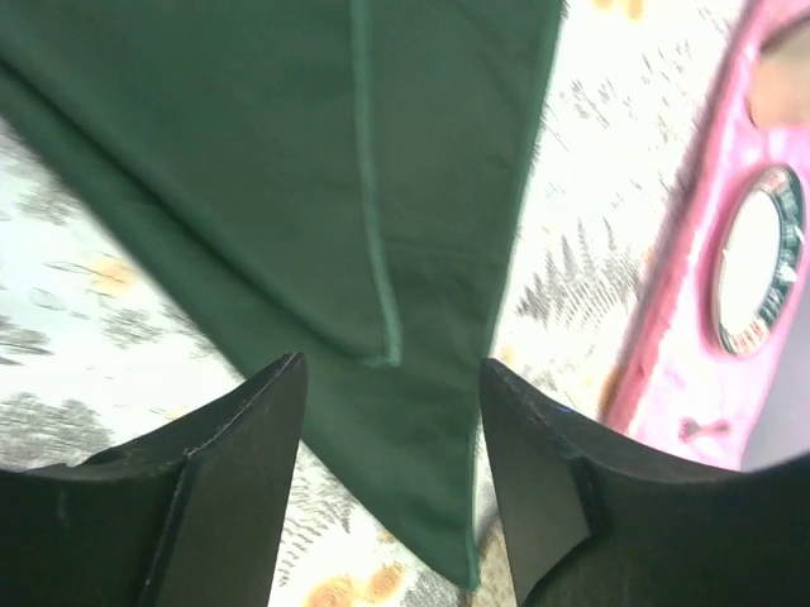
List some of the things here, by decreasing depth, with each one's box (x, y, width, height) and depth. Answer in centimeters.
pink plastic toy: [604, 0, 206, 469], 51.6 cm
dark green cloth: [0, 0, 562, 588], 23.9 cm

